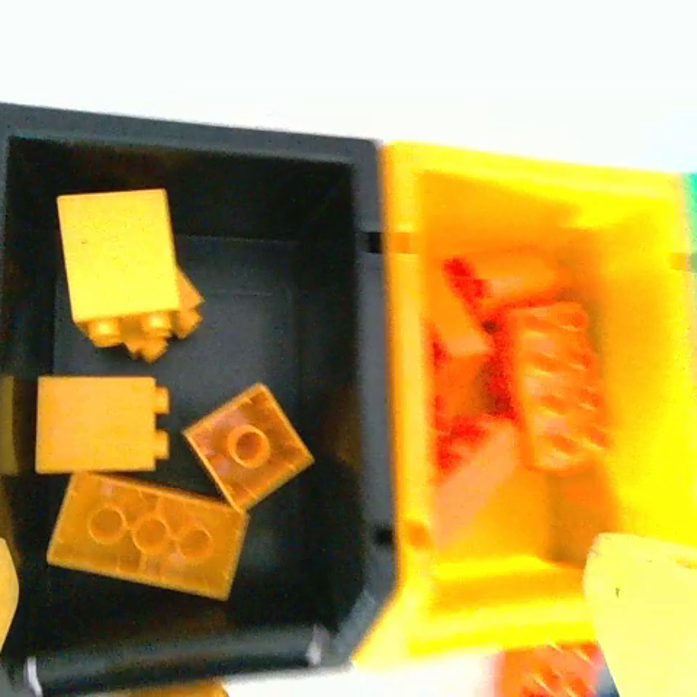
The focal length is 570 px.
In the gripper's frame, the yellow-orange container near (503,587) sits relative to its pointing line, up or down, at 4.4 in down.
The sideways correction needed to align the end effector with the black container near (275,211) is 0.3 in to the left.
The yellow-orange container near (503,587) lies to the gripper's right.
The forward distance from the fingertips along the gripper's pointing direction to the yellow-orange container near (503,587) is 3.7 in.
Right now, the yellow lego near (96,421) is 4.7 in from the gripper tips.
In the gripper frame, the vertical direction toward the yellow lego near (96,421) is down.
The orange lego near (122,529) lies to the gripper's left.
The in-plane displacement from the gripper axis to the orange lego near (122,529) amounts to 2.4 in to the left and 2.8 in down.
